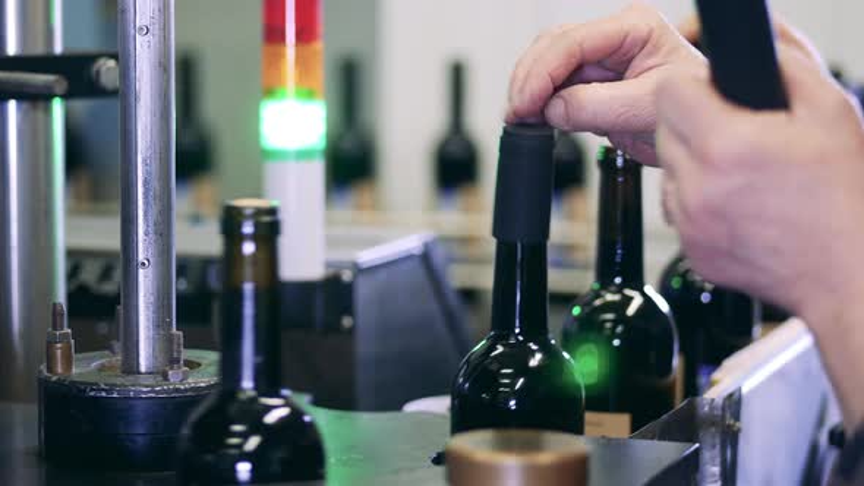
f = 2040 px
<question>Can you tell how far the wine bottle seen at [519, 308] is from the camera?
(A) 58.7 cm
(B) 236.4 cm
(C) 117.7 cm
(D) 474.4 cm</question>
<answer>(C)</answer>
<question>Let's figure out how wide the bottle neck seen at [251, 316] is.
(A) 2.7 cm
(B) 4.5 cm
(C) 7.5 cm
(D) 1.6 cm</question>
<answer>(A)</answer>
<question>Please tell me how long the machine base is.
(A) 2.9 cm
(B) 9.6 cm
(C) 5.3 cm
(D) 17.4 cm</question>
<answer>(B)</answer>
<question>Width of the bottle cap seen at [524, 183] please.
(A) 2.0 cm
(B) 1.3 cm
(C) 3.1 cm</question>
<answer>(C)</answer>
